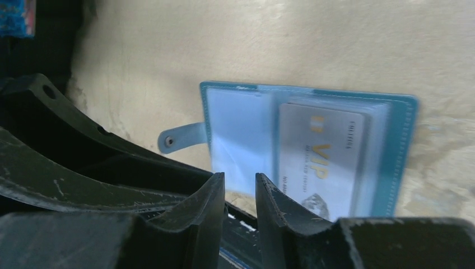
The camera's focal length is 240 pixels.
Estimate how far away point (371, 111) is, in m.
0.137
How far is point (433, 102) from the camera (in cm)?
12.7
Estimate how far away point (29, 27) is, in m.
0.231
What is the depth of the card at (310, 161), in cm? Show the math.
Actual size ≈ 5.6 cm
Edge pixels: (279, 158), (359, 168)
Size in pixels = √((359 − 279)² + (168 − 158)²) = 81 px
Distance = focal length × actual size ÷ size in pixels = 240 × 5.6 ÷ 81 = 16.6 cm
